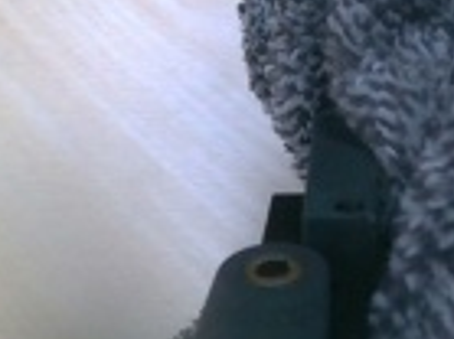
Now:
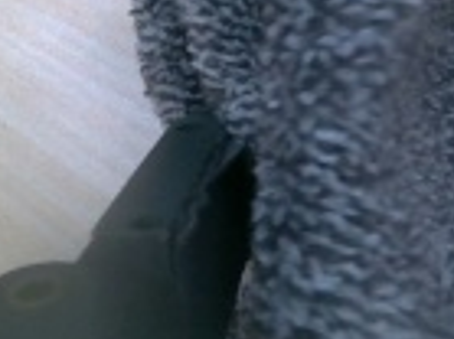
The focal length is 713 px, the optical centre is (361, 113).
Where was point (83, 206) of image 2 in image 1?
[224, 253]
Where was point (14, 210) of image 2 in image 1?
[163, 248]
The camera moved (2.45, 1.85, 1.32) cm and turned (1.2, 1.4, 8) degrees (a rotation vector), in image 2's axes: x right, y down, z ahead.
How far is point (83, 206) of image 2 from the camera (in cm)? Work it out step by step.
In image 1: (224, 253)
Lens distortion: small
With the camera's turn undone = (224, 253) rotated by (-1.2, -1.4, -8) degrees = (227, 288)
Disparity in x = 227 - 83 = 144 px
Pixels from centre = 227 - 361 = -134 px
Depth = (focal length * move right - pixels from centre * move ahead) / disparity = (713 * 2.45 - (-134) * 1.32) / 144 = (1746.85 - (-176.88)) / 144 = 1923.73 / 144 = 13.4 cm
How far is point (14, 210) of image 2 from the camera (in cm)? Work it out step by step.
In image 1: (163, 248)
Lens distortion: small
With the camera's turn undone = (163, 248) rotated by (-1.2, -1.4, -8) degrees = (165, 292)
Disparity in x = 165 - 14 = 151 px
Pixels from centre = 165 - 361 = -196 px
Depth = (focal length * move right - pixels from centre * move ahead) / disparity = (713 * 2.45 - (-196) * 1.32) / 151 = (1746.85 - (-258.72)) / 151 = 2005.57 / 151 = 13.3 cm
